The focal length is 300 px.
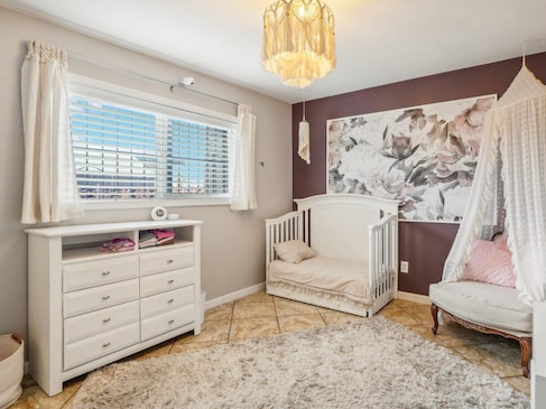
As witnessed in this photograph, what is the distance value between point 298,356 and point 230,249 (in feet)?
5.04

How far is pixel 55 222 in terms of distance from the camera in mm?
2220

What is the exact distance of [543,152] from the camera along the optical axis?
183 centimetres

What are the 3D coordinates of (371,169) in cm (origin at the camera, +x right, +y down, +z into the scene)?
(118, -41, 339)

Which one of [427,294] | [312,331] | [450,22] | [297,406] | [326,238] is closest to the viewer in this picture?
[297,406]

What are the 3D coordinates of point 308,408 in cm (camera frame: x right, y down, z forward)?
(20, 110, 160)

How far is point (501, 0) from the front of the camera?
1700 millimetres

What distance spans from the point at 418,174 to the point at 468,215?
867 millimetres

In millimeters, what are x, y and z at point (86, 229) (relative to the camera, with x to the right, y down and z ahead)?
(-1186, 158, 2074)

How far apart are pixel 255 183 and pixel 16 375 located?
243 centimetres

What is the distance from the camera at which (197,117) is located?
3087 millimetres

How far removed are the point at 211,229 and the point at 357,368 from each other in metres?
1.94

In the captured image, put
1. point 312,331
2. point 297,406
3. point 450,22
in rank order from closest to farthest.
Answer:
point 297,406, point 450,22, point 312,331

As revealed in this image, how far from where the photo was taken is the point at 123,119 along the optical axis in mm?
2621

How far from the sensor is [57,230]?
2.07 m

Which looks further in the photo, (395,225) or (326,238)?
(326,238)

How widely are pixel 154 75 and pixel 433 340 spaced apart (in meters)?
3.25

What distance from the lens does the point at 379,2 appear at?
1804 mm

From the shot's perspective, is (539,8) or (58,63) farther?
(58,63)

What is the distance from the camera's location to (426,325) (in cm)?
251

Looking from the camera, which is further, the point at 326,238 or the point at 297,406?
the point at 326,238

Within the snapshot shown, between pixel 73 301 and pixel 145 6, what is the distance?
6.26ft

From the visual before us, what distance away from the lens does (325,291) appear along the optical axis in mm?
2968
